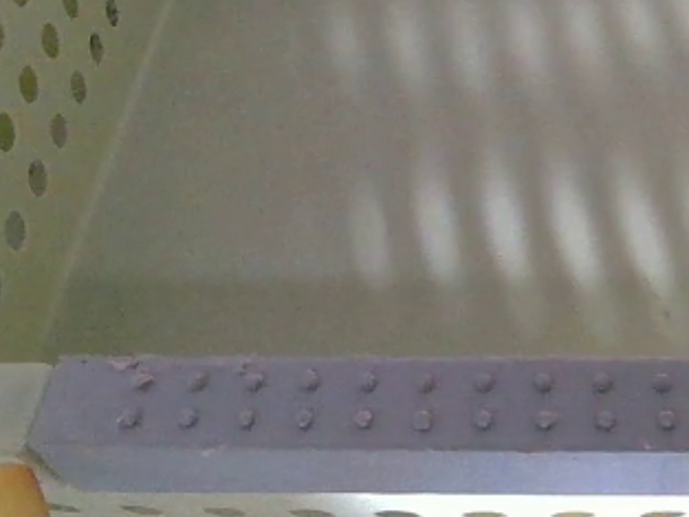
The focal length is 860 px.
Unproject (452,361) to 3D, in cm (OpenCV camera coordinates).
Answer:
(1.2, 1.1, 9.5)

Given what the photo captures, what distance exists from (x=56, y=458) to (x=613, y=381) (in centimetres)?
6.1

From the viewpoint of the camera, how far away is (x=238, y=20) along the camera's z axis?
0.26m

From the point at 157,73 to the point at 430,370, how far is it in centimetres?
18.2

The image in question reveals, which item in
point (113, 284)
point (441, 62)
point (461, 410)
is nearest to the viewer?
point (461, 410)

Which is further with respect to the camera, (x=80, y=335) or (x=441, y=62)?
(x=441, y=62)

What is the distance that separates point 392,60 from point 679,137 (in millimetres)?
83

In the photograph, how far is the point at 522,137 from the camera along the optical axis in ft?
0.72

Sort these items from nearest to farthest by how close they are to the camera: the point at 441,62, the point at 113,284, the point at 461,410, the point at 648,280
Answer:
the point at 461,410 → the point at 648,280 → the point at 113,284 → the point at 441,62

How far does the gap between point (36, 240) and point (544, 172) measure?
120 millimetres

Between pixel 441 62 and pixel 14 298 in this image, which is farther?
pixel 441 62

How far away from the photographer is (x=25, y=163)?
199mm

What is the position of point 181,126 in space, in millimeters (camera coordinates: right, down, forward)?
(-44, -36, 239)

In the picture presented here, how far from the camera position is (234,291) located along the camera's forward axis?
8.10 inches

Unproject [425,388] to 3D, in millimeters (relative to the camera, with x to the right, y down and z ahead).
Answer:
(9, 14, 94)

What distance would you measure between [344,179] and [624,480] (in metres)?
0.14

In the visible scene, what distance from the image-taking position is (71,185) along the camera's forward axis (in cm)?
21.8

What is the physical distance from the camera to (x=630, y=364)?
0.09 metres

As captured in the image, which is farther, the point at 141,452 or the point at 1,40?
the point at 1,40

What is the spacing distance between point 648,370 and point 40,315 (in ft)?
0.50

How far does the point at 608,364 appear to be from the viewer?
0.09 meters

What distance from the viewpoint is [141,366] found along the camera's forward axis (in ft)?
0.33

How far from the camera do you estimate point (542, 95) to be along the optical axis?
8.88 inches
